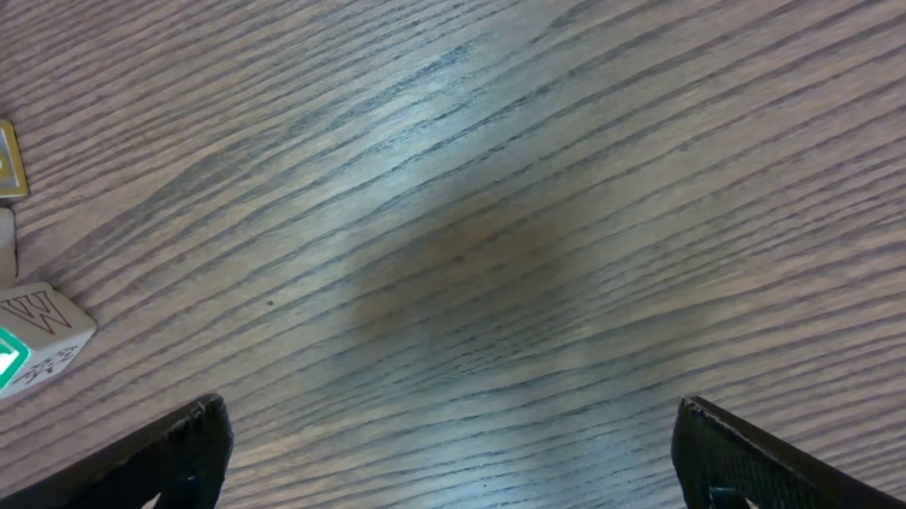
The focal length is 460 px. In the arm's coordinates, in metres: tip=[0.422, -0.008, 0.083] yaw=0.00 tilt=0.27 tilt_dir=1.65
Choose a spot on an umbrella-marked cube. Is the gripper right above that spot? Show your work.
Umbrella-marked cube: pixel (48, 327)
Going straight down, the gripper lands at: (454, 302)
Gap right in the image: about -0.159 m
Gap up in the image: about -0.009 m
Image right, in the arm's axes = (cos(yaw), sin(yaw)) = (cos(0.00), sin(0.00)) = (1.000, 0.000)
Image up, in the arm's axes = (-sin(yaw), cos(yaw)) = (0.000, 1.000)
Move = gap right * image right + gap up * image up = -0.159 * (1.000, 0.000) + (-0.009) * (0.000, 1.000) = (-0.159, -0.009) m
New position = tip + move = (0.422, -0.008) + (-0.159, -0.009) = (0.263, -0.017) m
Distance to move = sqrt((-0.159)^2 + (-0.009)^2) = 0.159 m
Lined up (within 0.02 m)? 0.159 >= 0.02, so no
